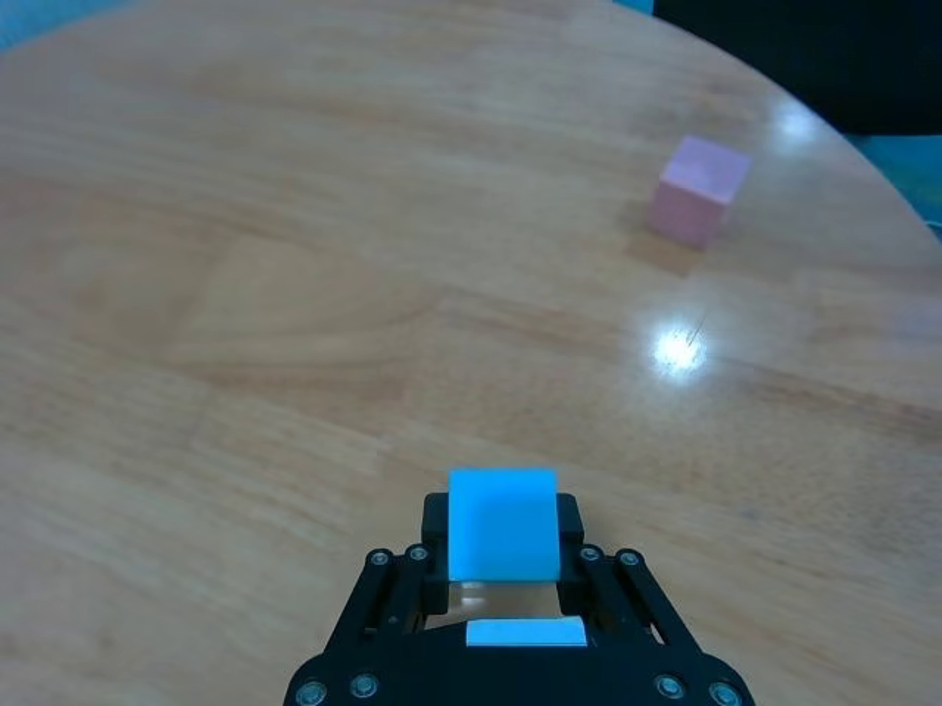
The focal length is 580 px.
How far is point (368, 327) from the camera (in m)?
0.25
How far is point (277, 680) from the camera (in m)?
0.19
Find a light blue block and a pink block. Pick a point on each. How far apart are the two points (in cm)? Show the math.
Light blue block: pixel (502, 511), depth ~ 14.9 cm
Pink block: pixel (701, 180), depth ~ 23.8 cm
Difference in the image plane ~ 14.4 cm
Depth difference = 23.8 - 14.9 = 8.9 cm
Straight-line distance = sqrt(difference in the image plane**2 + depth difference**2) = sqrt(14.4**2 + 8.9**2) = 16.9 cm
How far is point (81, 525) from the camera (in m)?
0.21
